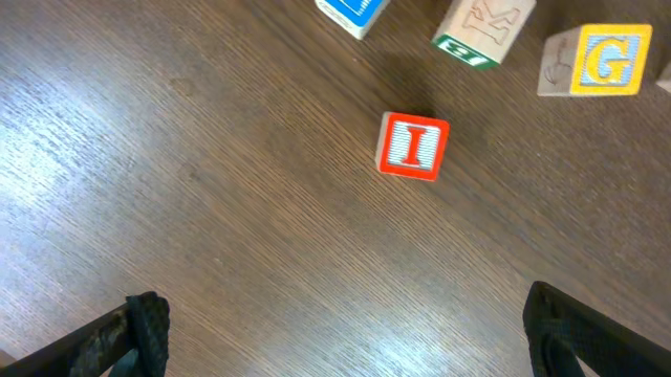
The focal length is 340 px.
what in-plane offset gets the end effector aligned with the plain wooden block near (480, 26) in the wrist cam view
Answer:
right by 6.6 cm; up by 7.1 cm
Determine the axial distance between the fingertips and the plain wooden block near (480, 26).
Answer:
10.0 cm
